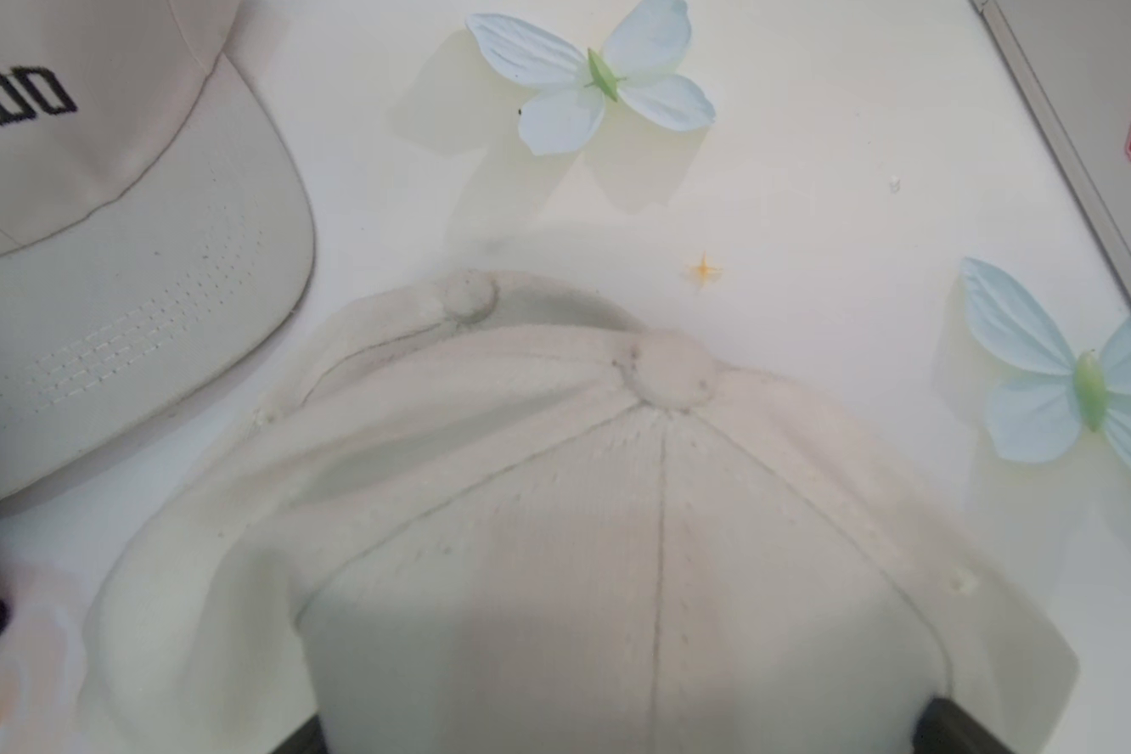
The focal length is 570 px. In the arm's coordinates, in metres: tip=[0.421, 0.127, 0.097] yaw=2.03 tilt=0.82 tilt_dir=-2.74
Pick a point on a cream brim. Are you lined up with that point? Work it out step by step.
Cream brim: at (9, 359)
Spot straight below the gripper: (621, 673)
Gap right in the picture ≈ -0.203 m
Gap up in the picture ≈ 0.087 m
Picture right, in the arm's axes = (cos(yaw), sin(yaw)) = (cos(2.03), sin(2.03)) = (-0.443, 0.896)
Picture up, in the arm's axes = (-sin(yaw), cos(yaw)) = (-0.896, -0.443)
Move = gap right · picture right + gap up · picture up = -0.203 · (-0.443, 0.896) + 0.087 · (-0.896, -0.443) = (0.012, -0.220) m
Target = tip + move = (0.421, 0.127) + (0.012, -0.220) = (0.433, -0.093) m
Length of the move = √(0.012² + (-0.220)²) = 0.220 m
Lined up (within 0.02 m)? 0.220 ≥ 0.02, so no
